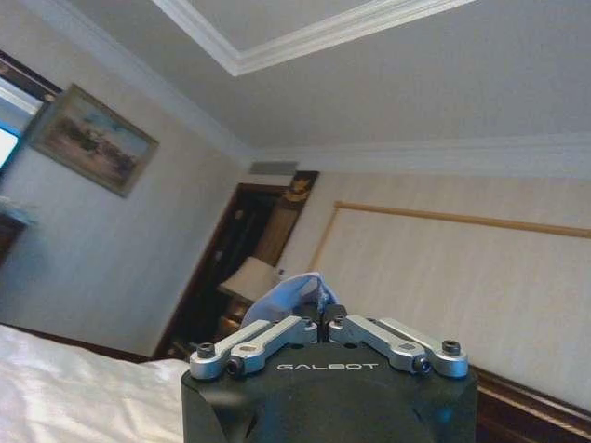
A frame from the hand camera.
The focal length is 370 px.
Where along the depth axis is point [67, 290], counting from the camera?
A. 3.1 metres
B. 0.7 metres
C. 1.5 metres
A
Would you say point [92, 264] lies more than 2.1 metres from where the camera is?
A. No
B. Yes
B
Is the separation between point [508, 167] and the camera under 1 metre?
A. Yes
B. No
B
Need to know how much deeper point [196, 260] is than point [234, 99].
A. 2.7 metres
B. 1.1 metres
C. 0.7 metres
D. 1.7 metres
C
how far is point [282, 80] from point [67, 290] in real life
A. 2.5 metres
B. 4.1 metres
A
